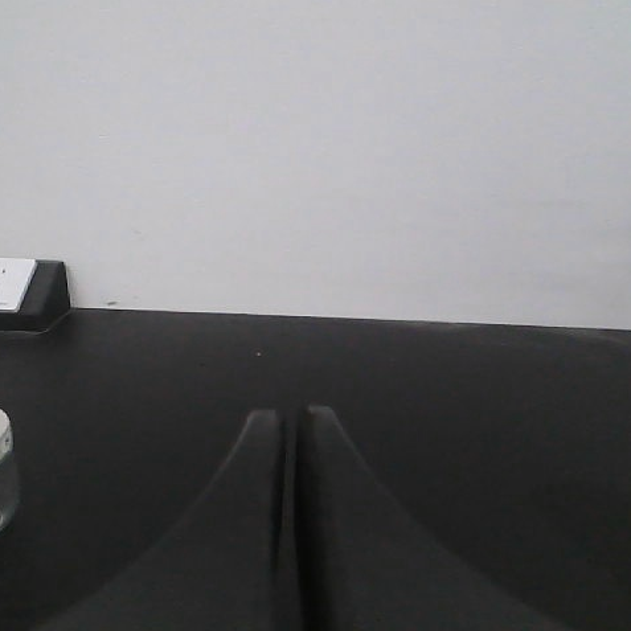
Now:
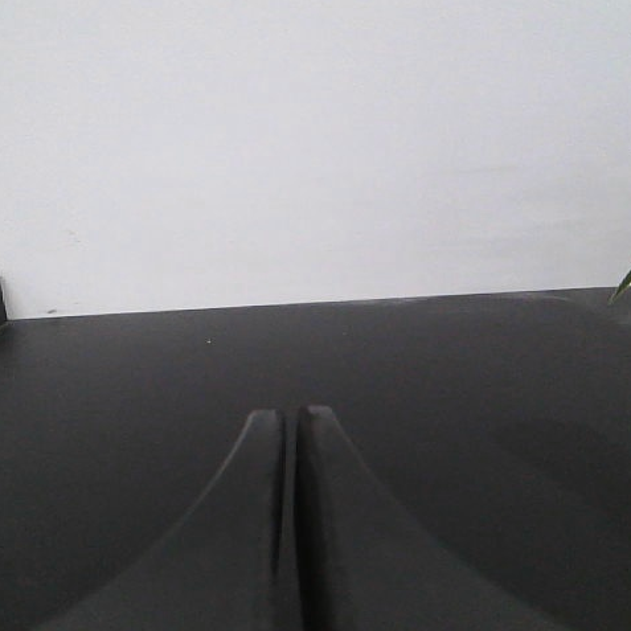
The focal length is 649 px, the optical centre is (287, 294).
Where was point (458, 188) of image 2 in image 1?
[521, 219]
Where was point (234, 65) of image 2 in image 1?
[308, 82]
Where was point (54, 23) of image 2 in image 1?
[137, 29]
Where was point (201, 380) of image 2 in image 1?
[250, 397]
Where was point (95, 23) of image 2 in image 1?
[176, 32]
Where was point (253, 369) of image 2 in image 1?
[300, 390]
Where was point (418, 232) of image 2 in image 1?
[476, 259]
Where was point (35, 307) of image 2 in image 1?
[97, 298]
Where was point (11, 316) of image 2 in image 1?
[74, 305]
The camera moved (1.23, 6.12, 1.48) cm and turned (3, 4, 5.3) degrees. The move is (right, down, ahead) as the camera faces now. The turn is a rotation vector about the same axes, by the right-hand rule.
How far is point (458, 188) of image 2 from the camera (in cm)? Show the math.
Match in image 1: (521, 219)
Lens distortion: small
Without the rotation = (521, 219) rotated by (-3, -4, -5.3) degrees = (464, 236)
Shift in y = 236 - 188 = 48 px
Pixels from centre = 236 - 294 = -58 px
Depth = (focal length * move down - pixels from centre * move ahead) / shift = (649 * 6.12 - (-58) * 1.48) / 48 = (3971.88 - (-85.84)) / 48 = 4057.72 / 48 = 84.5 cm
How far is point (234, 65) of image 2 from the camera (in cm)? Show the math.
Match in image 1: (308, 82)
Lens distortion: small
Without the rotation = (308, 82) rotated by (-3, -4, -5.3) degrees = (245, 120)
Shift in y = 120 - 65 = 55 px
Pixels from centre = 120 - 294 = -174 px
Depth = (focal length * move down - pixels from centre * move ahead) / shift = (649 * 6.12 - (-174) * 1.48) / 55 = (3971.88 - (-257.52)) / 55 = 4229.4 / 55 = 76.9 cm
